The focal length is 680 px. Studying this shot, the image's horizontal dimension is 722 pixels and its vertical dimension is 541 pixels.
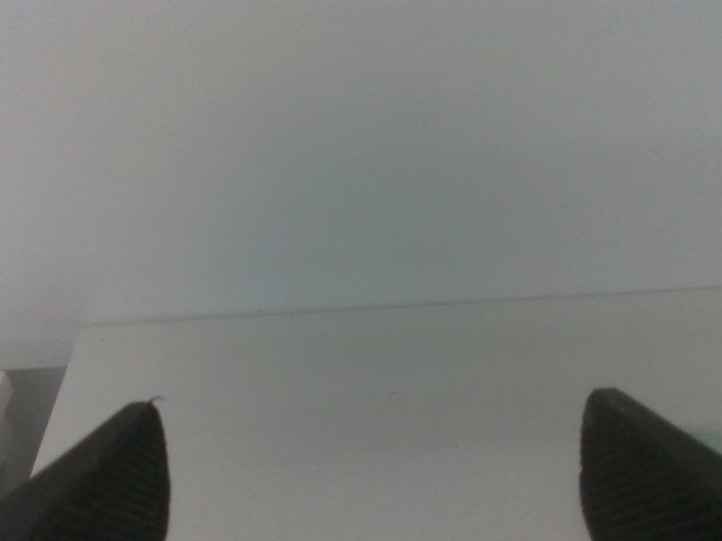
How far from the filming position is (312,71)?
1.764ft

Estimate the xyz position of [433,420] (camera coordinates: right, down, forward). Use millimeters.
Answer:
(61, 126, 571)

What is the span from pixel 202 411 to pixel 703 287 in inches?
20.19

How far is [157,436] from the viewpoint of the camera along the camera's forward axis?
0.370 ft

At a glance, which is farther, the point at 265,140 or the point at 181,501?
the point at 265,140

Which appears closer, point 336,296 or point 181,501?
point 181,501

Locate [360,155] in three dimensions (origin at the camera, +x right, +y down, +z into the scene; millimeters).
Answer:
(-1, -99, 584)

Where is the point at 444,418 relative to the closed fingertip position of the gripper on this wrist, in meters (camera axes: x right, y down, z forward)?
(0.067, 0.095, 0.453)

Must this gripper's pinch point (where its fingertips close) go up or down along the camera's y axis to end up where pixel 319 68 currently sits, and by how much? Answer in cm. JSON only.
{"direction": "up", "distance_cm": 18.8}

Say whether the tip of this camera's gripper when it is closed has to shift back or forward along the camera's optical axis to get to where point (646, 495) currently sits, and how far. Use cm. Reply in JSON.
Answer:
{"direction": "back", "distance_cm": 2.3}

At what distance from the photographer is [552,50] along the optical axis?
0.54 meters

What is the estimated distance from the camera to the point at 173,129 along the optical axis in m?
0.56

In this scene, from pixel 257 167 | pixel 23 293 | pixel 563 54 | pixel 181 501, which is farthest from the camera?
pixel 23 293

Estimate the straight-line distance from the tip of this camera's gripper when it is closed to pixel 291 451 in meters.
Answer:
0.45

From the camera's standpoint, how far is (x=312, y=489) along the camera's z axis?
20.35 inches

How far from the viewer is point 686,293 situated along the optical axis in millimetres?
698

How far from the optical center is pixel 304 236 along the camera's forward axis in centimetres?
63.0

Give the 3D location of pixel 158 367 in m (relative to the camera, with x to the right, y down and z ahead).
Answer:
(-0.187, 0.090, 0.629)

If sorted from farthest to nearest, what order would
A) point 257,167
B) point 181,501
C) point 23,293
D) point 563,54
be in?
point 23,293 → point 257,167 → point 563,54 → point 181,501

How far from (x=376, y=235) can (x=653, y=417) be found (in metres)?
0.53

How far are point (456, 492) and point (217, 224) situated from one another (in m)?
0.31

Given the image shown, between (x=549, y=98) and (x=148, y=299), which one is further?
(x=148, y=299)

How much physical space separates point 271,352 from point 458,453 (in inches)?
7.98

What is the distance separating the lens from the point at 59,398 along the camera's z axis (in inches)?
23.59

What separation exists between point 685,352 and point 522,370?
0.15 meters

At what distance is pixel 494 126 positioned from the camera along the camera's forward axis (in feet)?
1.90

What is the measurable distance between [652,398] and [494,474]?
165 mm
